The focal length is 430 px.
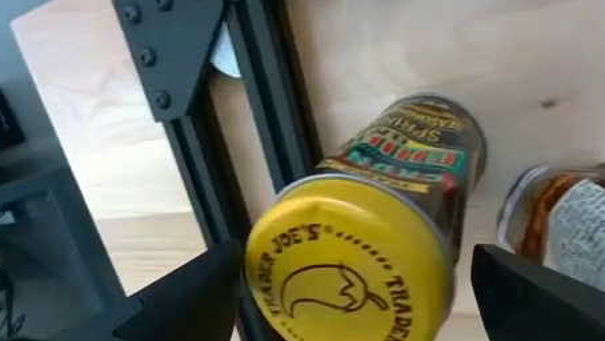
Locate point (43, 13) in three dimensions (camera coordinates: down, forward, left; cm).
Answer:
(-9.4, 26.4, 15.6)

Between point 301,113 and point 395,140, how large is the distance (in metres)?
0.084

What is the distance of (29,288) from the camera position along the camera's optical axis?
1.912m

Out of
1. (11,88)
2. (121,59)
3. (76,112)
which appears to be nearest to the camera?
(121,59)

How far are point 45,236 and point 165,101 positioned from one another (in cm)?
177.8

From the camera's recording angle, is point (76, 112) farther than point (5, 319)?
No

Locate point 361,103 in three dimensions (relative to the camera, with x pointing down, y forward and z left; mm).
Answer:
(-30, 192, -26)

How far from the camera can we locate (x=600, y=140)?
15.5cm

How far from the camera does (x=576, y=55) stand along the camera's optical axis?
150mm

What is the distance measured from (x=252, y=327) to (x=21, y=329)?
2.404 meters

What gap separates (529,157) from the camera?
16.8cm

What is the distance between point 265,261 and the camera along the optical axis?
0.097 m

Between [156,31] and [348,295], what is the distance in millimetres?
160

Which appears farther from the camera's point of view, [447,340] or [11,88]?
[11,88]

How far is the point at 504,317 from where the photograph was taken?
0.088 meters

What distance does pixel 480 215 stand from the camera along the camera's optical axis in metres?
0.185

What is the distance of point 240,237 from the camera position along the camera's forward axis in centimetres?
23.6

